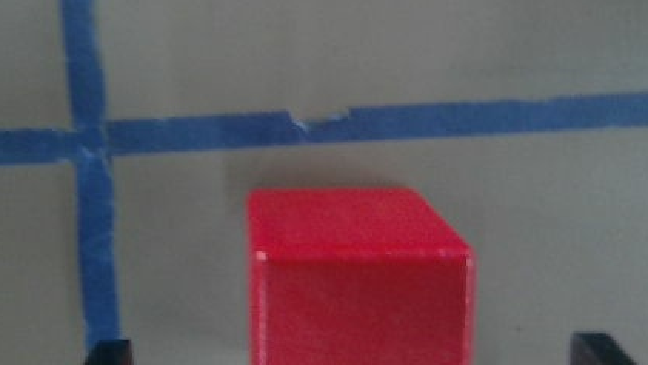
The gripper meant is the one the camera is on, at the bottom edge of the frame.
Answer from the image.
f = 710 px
In the wrist camera view, aligning the jaws with the red block at pixel (364,279) takes a move of 0.3 centimetres to the right and 1.9 centimetres up.
